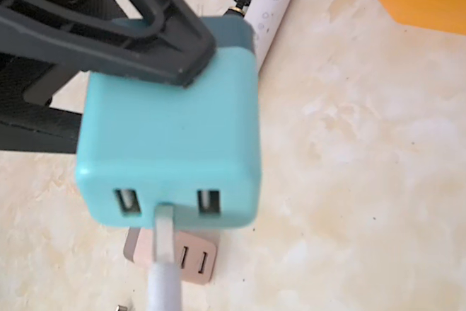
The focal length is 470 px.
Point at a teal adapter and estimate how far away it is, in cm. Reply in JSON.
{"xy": [167, 146], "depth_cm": 9.9}
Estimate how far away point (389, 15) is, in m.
0.268
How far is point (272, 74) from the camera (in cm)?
31.8
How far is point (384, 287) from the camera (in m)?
0.225
